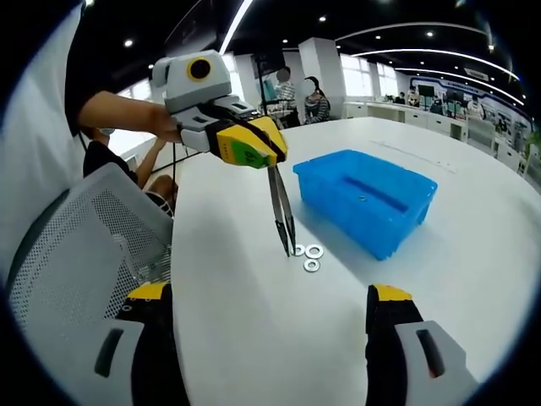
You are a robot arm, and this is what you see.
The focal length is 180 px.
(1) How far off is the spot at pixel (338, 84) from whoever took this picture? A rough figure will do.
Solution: I'd say 343 cm.
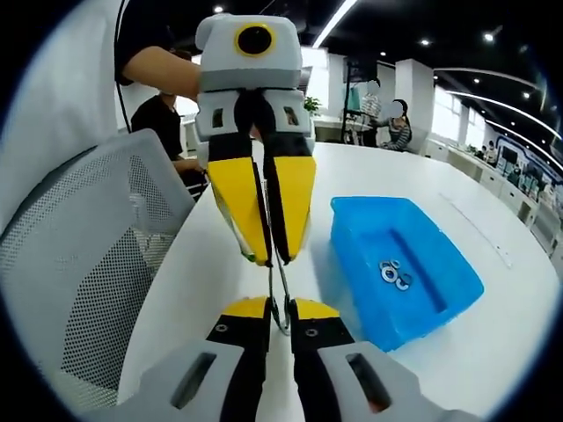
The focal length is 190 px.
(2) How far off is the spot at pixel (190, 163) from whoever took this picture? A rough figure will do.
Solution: I'd say 81 cm.
